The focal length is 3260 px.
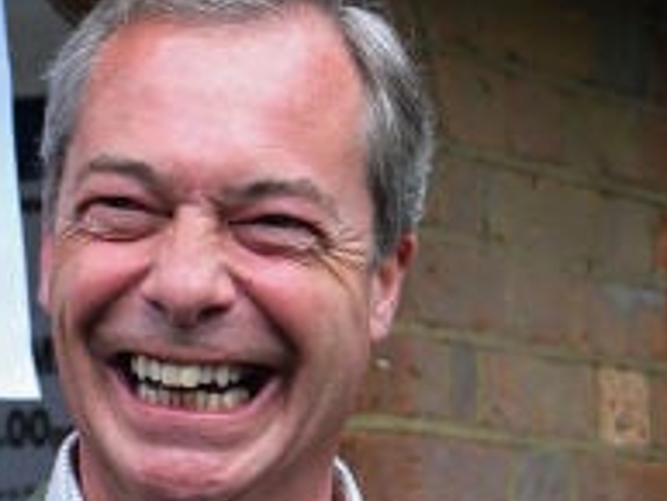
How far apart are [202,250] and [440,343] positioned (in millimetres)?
1707

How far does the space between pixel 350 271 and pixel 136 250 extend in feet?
0.56

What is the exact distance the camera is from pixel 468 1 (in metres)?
4.09

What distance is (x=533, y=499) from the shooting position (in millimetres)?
4167

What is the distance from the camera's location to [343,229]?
93.8 inches

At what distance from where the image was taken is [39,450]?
169 inches

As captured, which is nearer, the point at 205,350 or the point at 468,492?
the point at 205,350

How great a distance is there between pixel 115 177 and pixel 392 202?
26 cm

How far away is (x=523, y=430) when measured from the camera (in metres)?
4.16

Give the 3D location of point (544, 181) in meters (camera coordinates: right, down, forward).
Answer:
(0.27, -0.09, 4.22)

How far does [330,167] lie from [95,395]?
244mm

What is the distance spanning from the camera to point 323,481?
8.01 feet

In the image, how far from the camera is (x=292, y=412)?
233 centimetres

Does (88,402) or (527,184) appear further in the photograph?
(527,184)

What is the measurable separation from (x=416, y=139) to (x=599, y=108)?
1.82 m

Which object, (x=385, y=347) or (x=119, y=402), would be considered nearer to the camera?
(x=119, y=402)

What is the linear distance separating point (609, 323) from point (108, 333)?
2.10 meters

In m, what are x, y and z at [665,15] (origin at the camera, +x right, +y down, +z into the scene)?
(0.45, -0.32, 4.50)

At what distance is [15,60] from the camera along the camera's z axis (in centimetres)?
441

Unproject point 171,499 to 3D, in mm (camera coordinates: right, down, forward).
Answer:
(-114, 175, 2295)

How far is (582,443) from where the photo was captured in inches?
168
